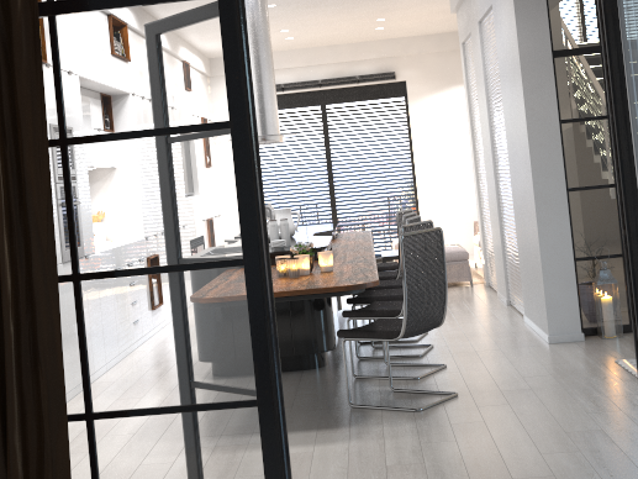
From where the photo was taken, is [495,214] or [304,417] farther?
[495,214]

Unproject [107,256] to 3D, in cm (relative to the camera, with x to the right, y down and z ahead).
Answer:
(-79, 6, 410)

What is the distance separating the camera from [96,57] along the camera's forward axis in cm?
405

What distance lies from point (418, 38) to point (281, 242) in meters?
8.97

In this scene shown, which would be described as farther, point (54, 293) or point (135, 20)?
point (135, 20)

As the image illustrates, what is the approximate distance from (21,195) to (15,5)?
660mm

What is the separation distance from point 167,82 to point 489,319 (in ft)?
20.4

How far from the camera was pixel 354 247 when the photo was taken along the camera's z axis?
886 cm

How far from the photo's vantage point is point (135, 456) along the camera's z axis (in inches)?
163

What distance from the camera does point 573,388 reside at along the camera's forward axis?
6.63m

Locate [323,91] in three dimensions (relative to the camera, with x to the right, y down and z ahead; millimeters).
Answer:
(75, -2255, 16629)

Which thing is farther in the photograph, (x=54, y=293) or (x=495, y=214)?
(x=495, y=214)

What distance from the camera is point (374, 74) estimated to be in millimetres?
16309

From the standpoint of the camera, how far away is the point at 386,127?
1668cm

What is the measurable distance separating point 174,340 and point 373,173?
12.8m

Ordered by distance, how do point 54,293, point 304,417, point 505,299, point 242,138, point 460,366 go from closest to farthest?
point 54,293
point 242,138
point 304,417
point 460,366
point 505,299

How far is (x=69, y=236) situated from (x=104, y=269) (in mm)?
181

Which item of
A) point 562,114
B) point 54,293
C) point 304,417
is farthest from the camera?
point 562,114

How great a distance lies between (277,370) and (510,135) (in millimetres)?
5448

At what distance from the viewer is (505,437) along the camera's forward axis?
18.4ft

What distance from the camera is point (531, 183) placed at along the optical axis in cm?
823

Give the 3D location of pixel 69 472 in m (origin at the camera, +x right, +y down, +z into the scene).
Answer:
(-0.84, 0.78, 3.69)

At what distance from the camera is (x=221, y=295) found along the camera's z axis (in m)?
4.09
